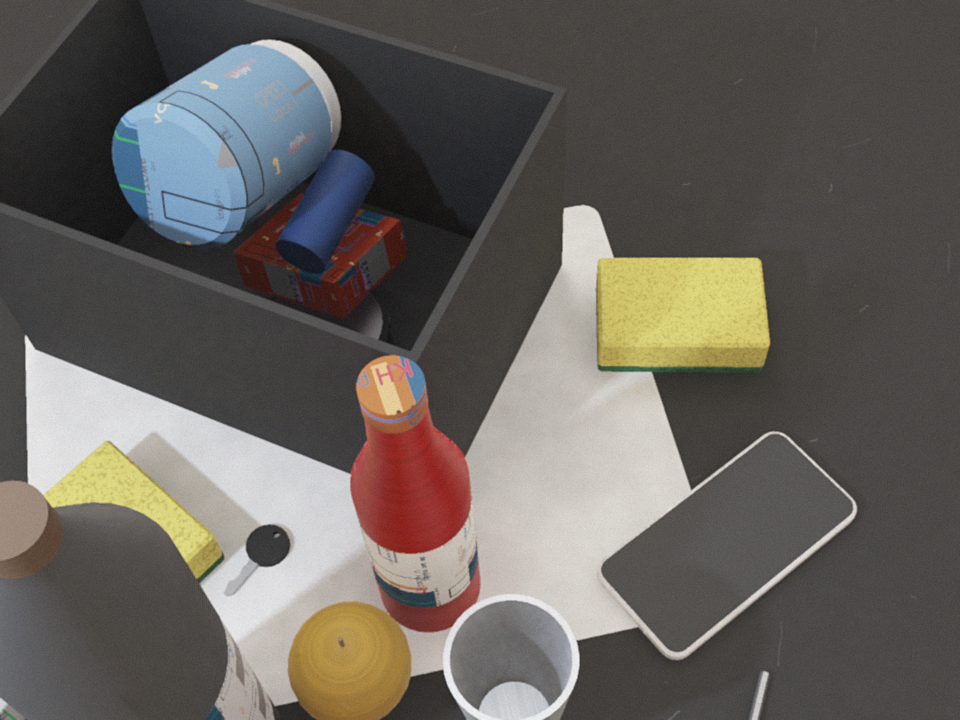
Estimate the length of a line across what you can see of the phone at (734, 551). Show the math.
True size: about 7.3 cm
Edges: (688, 494), (766, 590)
Size in the image = sqrt((766 - 688)^2 + (590 - 494)^2) = 124 px
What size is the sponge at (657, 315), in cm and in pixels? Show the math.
True size: about 10.7 cm
Edges: (596, 315), (766, 315)
Size in the image = 766 - 596 = 170 px
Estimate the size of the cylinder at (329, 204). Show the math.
True size: about 7.7 cm
Edges: (295, 265), (357, 156)
Size in the image = sqrt((357 - 295)^2 + (265 - 156)^2) = 125 px
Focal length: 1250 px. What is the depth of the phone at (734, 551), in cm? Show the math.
Distance = focal length * true size / size in the image = 1250 * 7.3 / 124 = 73.6 cm
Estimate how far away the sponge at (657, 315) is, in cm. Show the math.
Distance = focal length * true size / size in the image = 1250 * 10.7 / 170 = 78.7 cm
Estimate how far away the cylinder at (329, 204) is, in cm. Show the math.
Distance = focal length * true size / size in the image = 1250 * 7.7 / 125 = 77.0 cm
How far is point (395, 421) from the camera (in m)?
0.542
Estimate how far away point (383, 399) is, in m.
0.541
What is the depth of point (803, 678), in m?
0.703
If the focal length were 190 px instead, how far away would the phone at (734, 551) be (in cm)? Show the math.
Distance = focal length * true size / size in the image = 190 * 7.3 / 124 = 11.2 cm
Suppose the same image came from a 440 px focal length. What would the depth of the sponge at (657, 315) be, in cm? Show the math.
Distance = focal length * true size / size in the image = 440 * 10.7 / 170 = 27.7 cm
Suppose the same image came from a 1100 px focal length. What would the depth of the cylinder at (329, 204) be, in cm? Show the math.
Distance = focal length * true size / size in the image = 1100 * 7.7 / 125 = 67.8 cm
